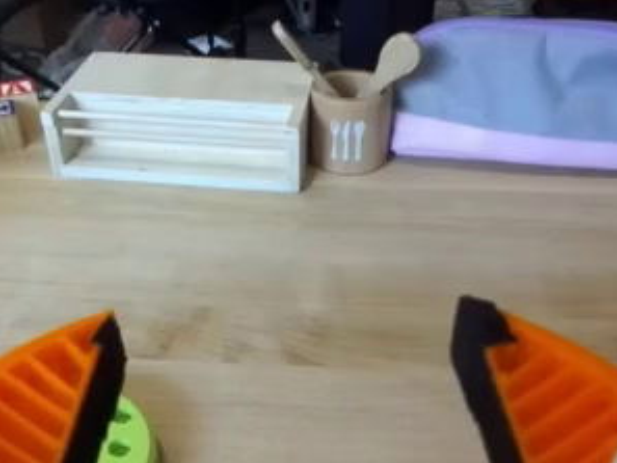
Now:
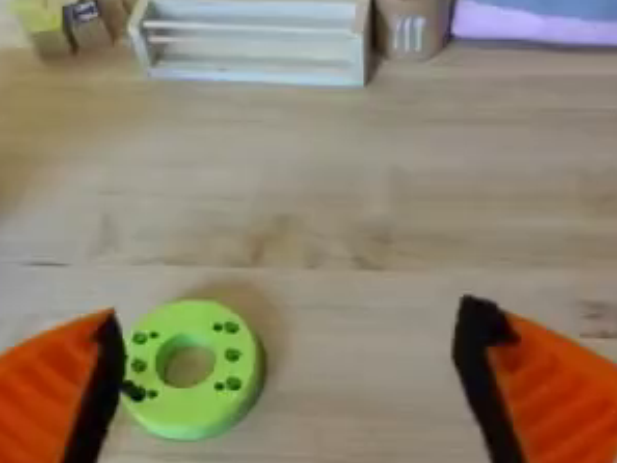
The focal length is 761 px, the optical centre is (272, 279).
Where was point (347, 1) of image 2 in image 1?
[283, 103]
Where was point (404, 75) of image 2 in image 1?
[342, 185]
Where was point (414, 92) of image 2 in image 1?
[353, 200]
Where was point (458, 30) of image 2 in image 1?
[398, 146]
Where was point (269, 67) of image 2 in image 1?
[194, 169]
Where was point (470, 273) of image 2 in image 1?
[424, 371]
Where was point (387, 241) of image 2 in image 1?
[325, 336]
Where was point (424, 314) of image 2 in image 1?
[373, 415]
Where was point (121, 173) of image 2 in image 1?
[9, 261]
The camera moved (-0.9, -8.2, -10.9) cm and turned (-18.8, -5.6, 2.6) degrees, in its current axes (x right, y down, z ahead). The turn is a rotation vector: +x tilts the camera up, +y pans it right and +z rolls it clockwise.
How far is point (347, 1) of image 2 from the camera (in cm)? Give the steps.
Same point in image 1: (283, 103)
Lens distortion: small
Without the rotation = (283, 103) rotated by (18.8, 5.6, -2.6) degrees = (350, -198)
Disparity in y = -198 - 1 = -199 px
Pixels from centre = -198 - 279 = -477 px
Depth = (focal length · move down - pixels from centre · move ahead) / disparity = (761 · (-8.2) - (-477) · (-10.9)) / (-199) = (-6240.2 - 5199.3) / (-199) = -11439.5 / (-199) = 57.5 cm
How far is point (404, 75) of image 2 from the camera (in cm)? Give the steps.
Same point in image 1: (342, 185)
Lens distortion: small
Without the rotation = (342, 185) rotated by (18.8, 5.6, -2.6) degrees = (419, -99)
Disparity in y = -99 - 75 = -174 px
Pixels from centre = -99 - 279 = -378 px
Depth = (focal length · move down - pixels from centre · move ahead) / disparity = (761 · (-8.2) - (-378) · (-10.9)) / (-174) = (-6240.2 - 4120.2) / (-174) = -10360.4 / (-174) = 59.5 cm
